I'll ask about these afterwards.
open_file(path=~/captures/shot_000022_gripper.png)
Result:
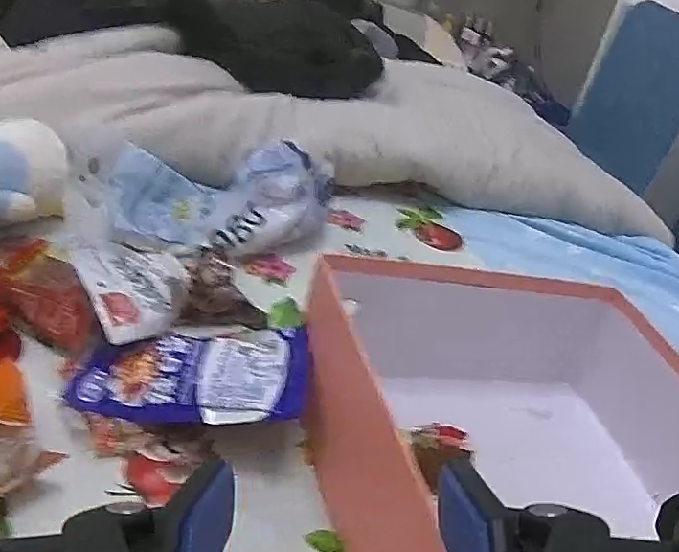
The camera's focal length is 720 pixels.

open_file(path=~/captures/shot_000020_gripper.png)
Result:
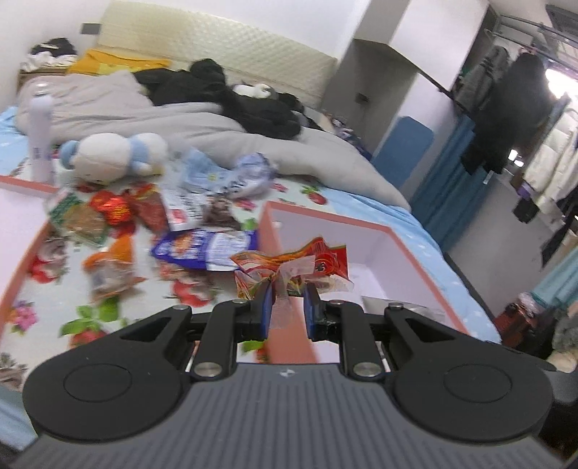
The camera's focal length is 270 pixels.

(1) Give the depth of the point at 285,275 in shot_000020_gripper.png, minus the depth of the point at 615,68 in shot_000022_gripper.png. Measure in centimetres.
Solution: -178.4 centimeters
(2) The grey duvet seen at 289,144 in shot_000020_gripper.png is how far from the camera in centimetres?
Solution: 88.0 centimeters
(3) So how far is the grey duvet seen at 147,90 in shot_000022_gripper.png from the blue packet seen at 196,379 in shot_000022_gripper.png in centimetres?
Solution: 45.7 centimeters
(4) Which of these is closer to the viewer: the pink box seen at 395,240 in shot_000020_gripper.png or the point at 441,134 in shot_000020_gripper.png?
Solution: the pink box seen at 395,240 in shot_000020_gripper.png
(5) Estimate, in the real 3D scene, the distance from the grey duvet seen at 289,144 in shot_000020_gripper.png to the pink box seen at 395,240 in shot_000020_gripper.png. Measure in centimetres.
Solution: 49.5 centimeters
